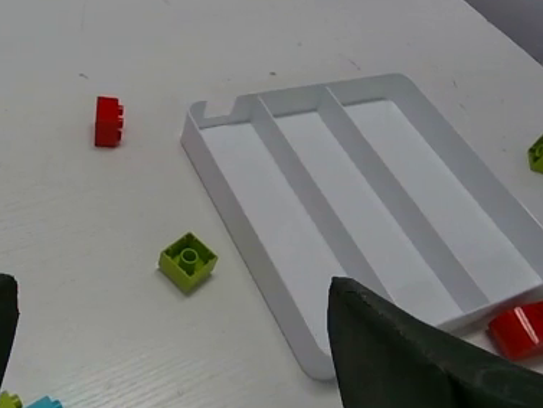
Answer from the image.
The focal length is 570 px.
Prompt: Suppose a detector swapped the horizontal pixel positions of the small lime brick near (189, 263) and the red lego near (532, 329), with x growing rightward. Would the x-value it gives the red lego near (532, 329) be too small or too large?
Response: Too small

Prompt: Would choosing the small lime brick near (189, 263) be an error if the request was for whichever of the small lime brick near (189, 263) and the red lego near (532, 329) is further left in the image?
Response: No

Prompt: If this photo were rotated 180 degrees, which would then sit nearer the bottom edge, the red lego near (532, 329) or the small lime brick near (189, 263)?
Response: The small lime brick

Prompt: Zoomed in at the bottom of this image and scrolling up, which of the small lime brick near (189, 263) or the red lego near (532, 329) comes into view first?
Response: The red lego

